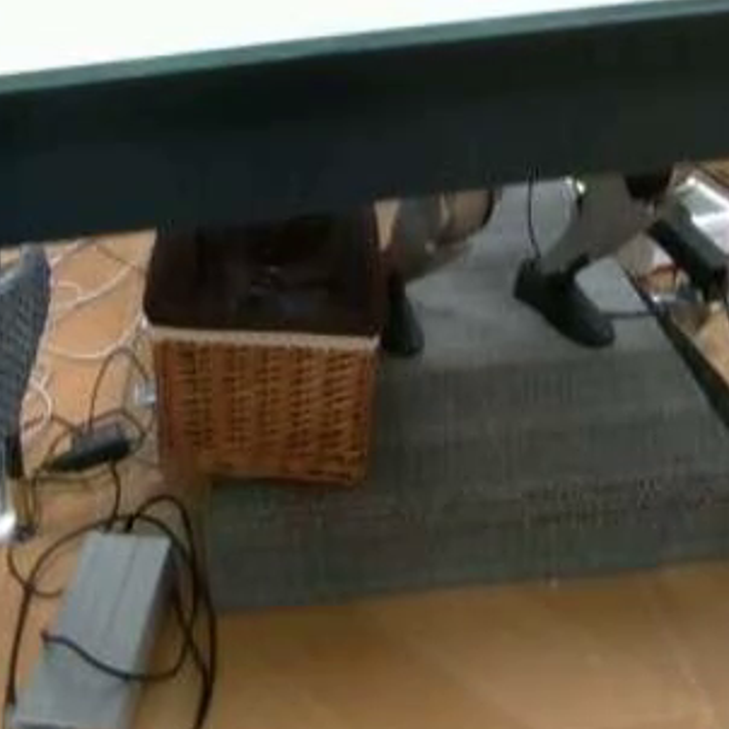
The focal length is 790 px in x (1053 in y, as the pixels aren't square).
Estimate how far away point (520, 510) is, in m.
1.088
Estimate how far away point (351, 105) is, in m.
0.229
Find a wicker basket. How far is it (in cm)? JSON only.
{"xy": [257, 404], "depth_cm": 107.6}
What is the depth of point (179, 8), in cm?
25.1
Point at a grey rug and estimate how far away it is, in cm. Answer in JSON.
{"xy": [537, 457], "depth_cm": 114.0}
